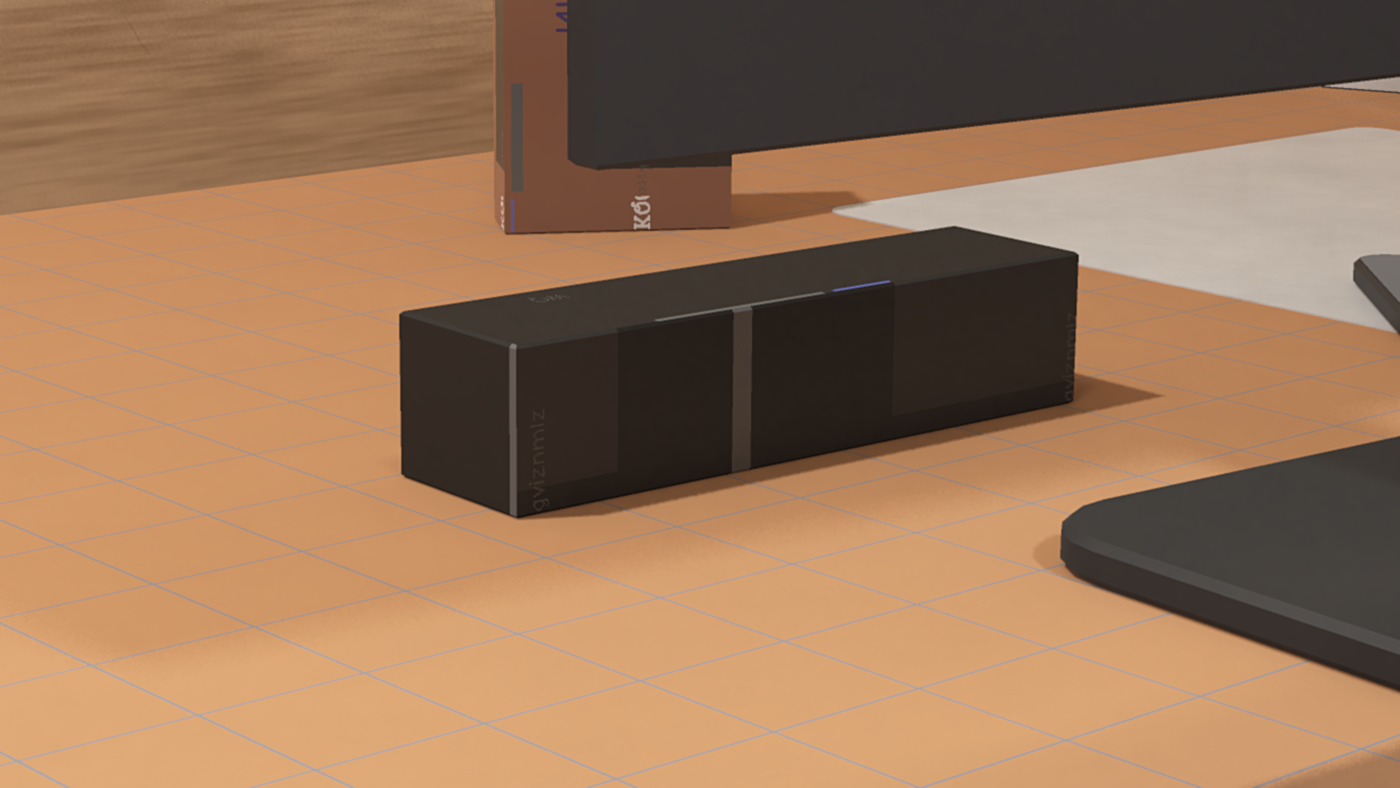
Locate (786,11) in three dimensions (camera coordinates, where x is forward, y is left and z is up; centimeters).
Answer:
(52.1, -1.4, 6.2)

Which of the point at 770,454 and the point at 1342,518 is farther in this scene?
the point at 770,454

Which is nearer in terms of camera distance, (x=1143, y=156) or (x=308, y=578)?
(x=308, y=578)

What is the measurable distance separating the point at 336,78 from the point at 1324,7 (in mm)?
808

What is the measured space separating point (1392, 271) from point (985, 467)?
0.24 m

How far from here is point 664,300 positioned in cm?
76.8

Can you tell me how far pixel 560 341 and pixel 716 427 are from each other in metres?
0.05

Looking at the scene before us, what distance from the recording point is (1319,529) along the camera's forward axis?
0.69 metres

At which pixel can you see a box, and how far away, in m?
[730,366], 0.761 m

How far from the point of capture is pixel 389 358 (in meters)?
0.88

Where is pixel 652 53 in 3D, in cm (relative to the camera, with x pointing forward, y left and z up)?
(50.6, 0.7, 5.4)

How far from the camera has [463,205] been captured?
111.1cm

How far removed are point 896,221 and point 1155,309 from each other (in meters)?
0.15

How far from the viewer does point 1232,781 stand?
1.869 ft

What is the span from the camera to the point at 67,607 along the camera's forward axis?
2.173 feet

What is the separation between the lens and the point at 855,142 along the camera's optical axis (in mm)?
1250

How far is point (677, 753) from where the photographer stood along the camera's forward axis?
581mm

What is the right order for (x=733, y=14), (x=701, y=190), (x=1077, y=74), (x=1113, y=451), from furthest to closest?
(x=701, y=190) > (x=1113, y=451) > (x=1077, y=74) > (x=733, y=14)
